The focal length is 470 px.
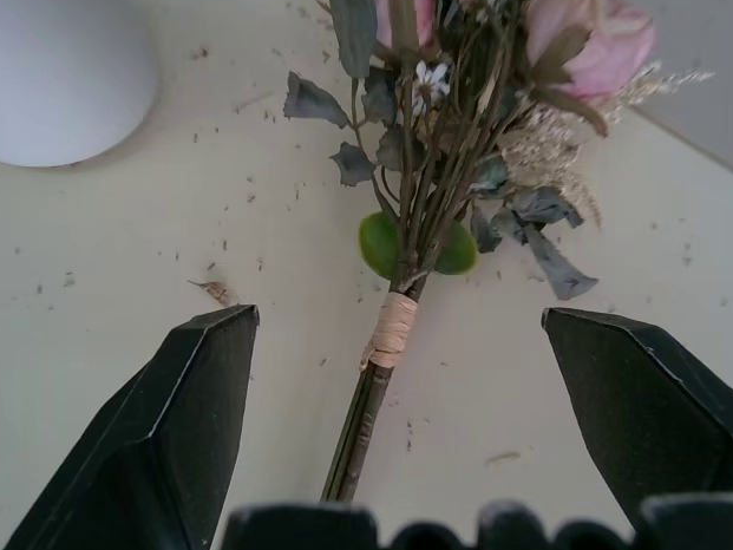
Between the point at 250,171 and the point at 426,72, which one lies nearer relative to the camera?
the point at 426,72

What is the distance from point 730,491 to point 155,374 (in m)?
0.079

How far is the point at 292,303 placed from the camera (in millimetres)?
185

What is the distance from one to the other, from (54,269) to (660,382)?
7.52 inches

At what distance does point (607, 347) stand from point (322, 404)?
0.382 ft

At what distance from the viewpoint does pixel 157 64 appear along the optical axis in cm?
18.9

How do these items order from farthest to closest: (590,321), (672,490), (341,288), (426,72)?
(341,288)
(426,72)
(590,321)
(672,490)

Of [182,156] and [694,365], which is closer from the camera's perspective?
[694,365]

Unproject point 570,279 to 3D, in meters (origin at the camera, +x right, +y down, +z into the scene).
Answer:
(0.082, 0.002, 0.188)

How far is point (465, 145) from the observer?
0.165 m

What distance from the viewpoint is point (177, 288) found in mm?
178

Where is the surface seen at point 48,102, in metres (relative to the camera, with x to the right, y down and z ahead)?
(-0.107, -0.058, 0.154)

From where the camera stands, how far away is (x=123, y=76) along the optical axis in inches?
6.58

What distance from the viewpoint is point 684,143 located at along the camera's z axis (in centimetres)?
24.7

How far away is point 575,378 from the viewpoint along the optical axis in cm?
9.3

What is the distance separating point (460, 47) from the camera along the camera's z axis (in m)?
0.163

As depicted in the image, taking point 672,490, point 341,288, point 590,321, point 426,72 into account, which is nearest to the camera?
point 672,490

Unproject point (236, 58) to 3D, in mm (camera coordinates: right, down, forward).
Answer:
(-59, -99, 211)

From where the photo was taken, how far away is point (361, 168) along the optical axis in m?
0.185

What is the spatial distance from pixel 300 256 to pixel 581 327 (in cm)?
12.3

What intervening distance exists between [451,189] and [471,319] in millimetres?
58

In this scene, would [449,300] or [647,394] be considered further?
[449,300]

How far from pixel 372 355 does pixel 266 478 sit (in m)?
0.058
